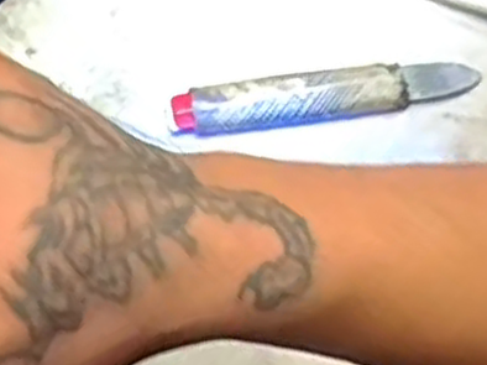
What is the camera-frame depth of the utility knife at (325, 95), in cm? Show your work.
Edges: (171, 115), (481, 76)
Actual span across the view ~ 16.9 cm
Span in pixels = sqrt((481 - 171)**2 + (115 - 76)**2) = 312 px
Focal length ~ 960 px
Distance = focal length * actual span / span in pixels = 960 * 16.9 / 312 = 52.0 cm
